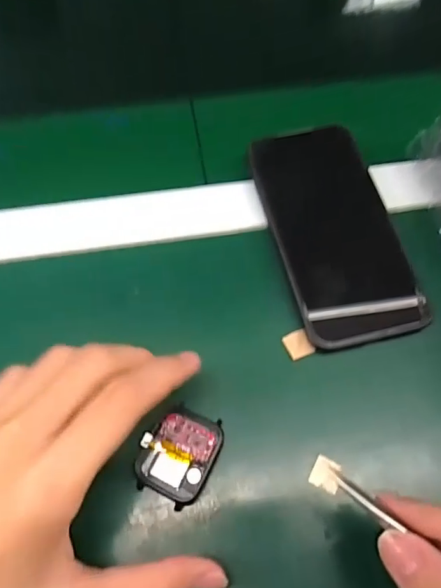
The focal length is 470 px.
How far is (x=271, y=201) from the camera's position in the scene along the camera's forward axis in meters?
0.313

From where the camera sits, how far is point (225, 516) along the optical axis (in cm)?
24.0

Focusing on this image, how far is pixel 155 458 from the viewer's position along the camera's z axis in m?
0.245

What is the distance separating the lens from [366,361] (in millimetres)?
275

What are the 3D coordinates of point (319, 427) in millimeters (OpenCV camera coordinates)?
(55, 75, 261)

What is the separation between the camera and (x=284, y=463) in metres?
0.251

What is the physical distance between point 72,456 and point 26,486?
1.9 cm

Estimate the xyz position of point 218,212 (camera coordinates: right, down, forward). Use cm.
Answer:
(-0.2, -5.8, 33.0)

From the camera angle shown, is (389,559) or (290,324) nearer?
(389,559)

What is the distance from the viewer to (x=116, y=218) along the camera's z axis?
324 millimetres

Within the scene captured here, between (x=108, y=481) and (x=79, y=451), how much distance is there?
0.191ft

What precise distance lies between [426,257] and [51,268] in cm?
24.8

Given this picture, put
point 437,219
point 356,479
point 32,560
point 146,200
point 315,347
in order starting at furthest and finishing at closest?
1. point 146,200
2. point 437,219
3. point 315,347
4. point 356,479
5. point 32,560

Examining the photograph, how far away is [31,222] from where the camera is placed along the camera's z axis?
0.320 m

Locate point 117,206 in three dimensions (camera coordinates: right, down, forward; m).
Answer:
(-0.073, -0.062, 0.329)

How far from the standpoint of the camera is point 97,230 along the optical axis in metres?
0.317

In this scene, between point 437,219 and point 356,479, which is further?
point 437,219

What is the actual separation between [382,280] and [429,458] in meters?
0.105

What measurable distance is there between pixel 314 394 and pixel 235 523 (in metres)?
0.081

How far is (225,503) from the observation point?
0.794ft

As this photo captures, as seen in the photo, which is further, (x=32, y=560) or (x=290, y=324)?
(x=290, y=324)

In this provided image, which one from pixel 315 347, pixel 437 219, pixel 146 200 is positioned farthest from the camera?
pixel 146 200
